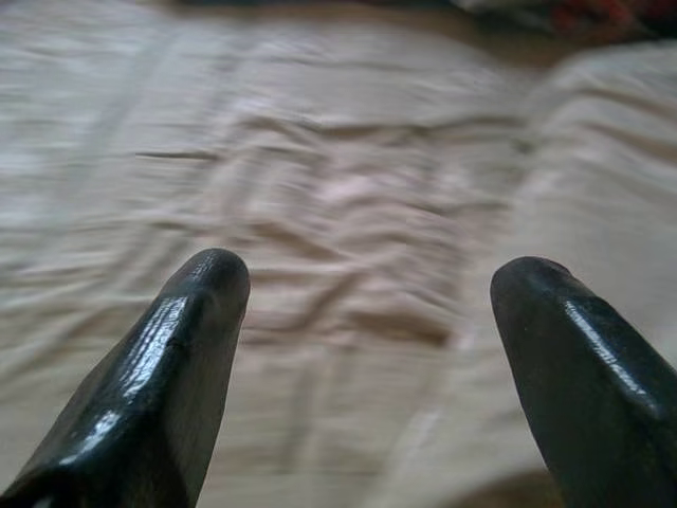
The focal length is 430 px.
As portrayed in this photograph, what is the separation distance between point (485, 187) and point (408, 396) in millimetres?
293

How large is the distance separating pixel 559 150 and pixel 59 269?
1.590 ft

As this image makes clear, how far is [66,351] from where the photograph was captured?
1.130 ft

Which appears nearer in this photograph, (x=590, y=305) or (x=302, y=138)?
(x=590, y=305)

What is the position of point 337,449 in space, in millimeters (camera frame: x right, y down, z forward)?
(-1, 137, 299)

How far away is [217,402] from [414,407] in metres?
0.270

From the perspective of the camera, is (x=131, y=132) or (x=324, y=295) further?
(x=131, y=132)

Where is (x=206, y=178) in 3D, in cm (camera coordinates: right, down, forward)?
(-15.4, -8.7, 50.5)

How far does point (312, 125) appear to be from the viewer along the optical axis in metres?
0.590

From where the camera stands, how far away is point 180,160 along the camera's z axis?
52.8cm

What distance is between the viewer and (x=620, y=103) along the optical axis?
43.9 centimetres

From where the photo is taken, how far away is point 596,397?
6.5 cm

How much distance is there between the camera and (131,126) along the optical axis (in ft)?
1.879

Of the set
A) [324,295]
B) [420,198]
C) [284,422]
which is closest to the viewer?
[284,422]

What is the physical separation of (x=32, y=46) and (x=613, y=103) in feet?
2.972

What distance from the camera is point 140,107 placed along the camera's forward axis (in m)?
0.608

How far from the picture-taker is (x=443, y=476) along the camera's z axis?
0.204 metres

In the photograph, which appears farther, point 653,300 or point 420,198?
point 420,198

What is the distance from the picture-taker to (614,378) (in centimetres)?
6.1

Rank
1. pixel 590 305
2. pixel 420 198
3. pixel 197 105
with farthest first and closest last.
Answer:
pixel 197 105 → pixel 420 198 → pixel 590 305

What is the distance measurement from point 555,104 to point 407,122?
7.51 inches

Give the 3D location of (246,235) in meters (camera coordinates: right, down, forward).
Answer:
(-0.094, -0.017, 0.441)

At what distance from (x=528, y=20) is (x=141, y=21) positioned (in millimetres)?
736
